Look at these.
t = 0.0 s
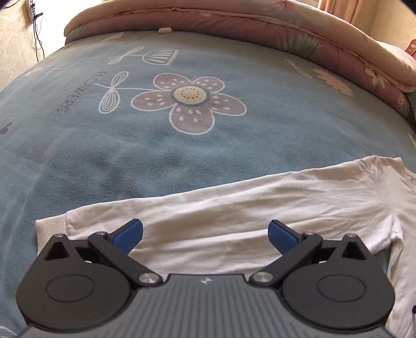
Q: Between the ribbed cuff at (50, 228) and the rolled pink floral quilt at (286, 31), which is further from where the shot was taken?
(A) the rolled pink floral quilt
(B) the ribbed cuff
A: A
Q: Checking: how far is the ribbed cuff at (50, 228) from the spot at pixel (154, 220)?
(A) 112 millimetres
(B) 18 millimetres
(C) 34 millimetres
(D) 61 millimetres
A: A
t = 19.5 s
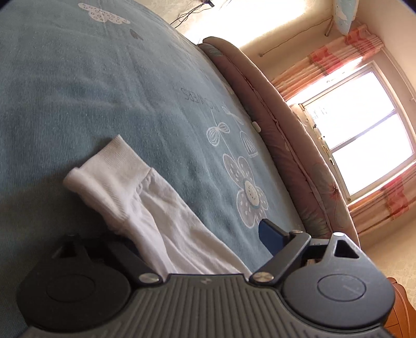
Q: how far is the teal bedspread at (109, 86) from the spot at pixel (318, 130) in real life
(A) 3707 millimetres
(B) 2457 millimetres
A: B
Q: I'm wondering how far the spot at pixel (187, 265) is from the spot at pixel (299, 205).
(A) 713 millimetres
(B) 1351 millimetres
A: A
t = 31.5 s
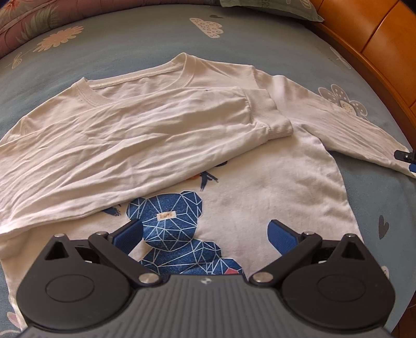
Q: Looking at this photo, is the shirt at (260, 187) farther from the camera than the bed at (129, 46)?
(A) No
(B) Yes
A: A
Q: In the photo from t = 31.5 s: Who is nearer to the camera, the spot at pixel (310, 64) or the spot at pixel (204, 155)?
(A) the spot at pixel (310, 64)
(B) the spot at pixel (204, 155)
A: B
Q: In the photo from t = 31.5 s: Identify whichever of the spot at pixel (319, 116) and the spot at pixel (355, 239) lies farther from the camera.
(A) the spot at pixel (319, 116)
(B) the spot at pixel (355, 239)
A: A
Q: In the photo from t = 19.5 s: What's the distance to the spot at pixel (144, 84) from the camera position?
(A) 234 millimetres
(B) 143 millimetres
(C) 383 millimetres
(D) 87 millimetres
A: A
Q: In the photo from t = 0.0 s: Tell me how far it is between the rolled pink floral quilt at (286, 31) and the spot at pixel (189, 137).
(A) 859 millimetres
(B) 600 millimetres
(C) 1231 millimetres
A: B
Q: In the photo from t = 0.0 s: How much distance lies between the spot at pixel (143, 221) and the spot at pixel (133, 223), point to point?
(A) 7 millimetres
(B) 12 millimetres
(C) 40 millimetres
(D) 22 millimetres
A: C
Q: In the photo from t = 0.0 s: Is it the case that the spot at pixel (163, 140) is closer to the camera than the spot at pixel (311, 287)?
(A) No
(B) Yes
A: A
